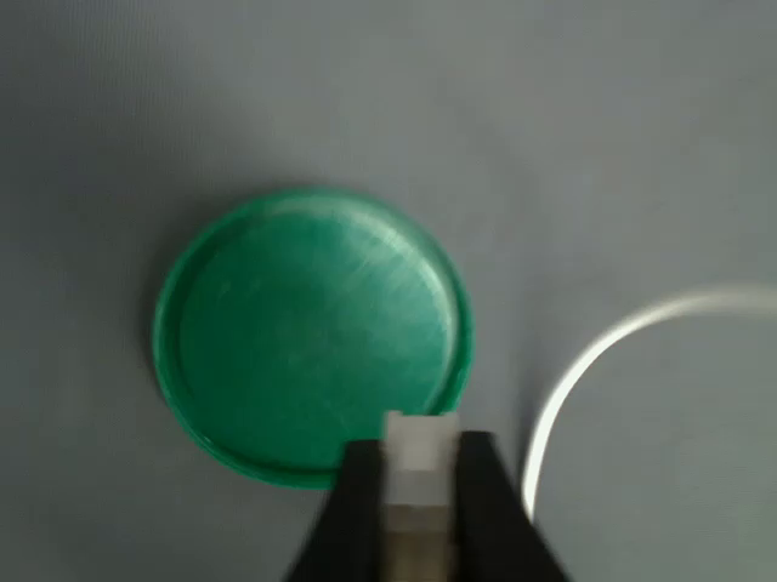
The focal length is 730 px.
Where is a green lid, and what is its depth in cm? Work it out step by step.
Pixel: (308, 335)
Opposite edges: (176, 414), (441, 249)
Span in pixels = sqrt((441 - 176)**2 + (414 - 249)**2) = 312 px
Physical span ~ 8.6 cm
Distance = focal length * physical span / span in pixels = 730 * 8.6 / 312 = 20.1 cm
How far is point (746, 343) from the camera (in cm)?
22.1
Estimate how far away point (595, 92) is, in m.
0.20
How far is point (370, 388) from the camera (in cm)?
21.1
